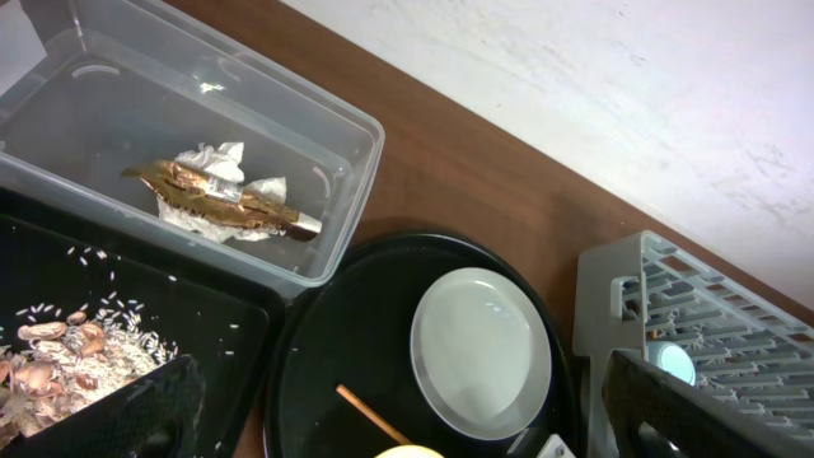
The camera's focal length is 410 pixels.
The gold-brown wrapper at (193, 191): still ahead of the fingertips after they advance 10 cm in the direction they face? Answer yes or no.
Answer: yes
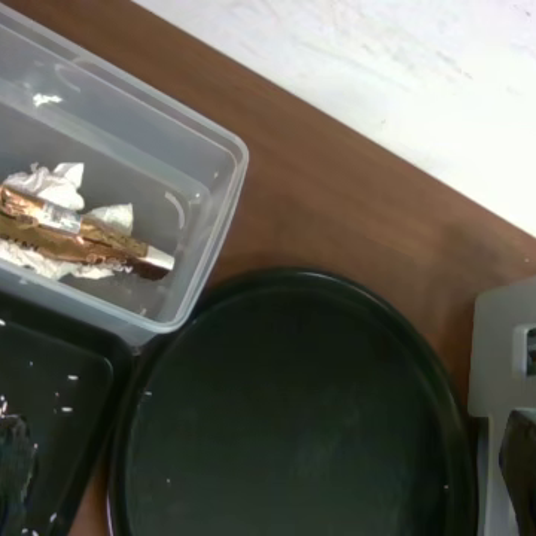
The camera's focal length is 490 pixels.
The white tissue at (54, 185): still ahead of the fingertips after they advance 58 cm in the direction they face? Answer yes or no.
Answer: no
